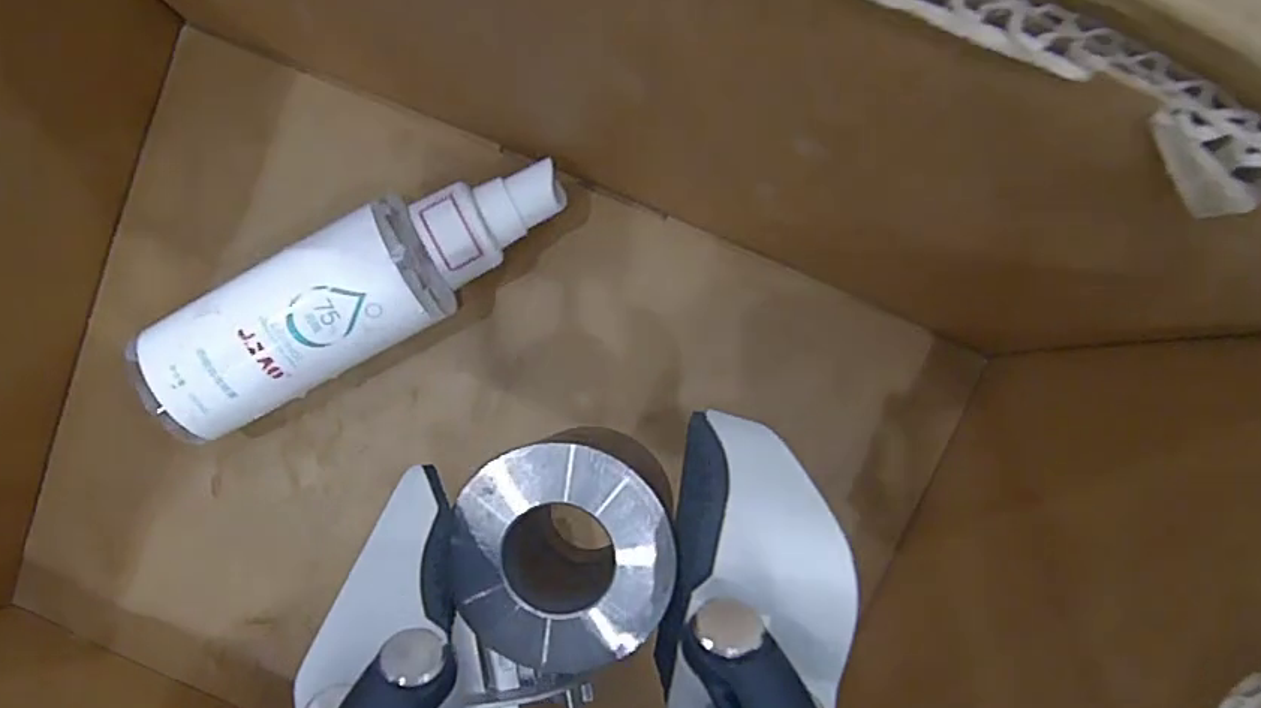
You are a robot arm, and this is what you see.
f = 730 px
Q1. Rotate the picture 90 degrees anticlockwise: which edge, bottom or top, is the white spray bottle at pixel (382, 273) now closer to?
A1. bottom

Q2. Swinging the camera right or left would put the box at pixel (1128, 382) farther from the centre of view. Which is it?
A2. left

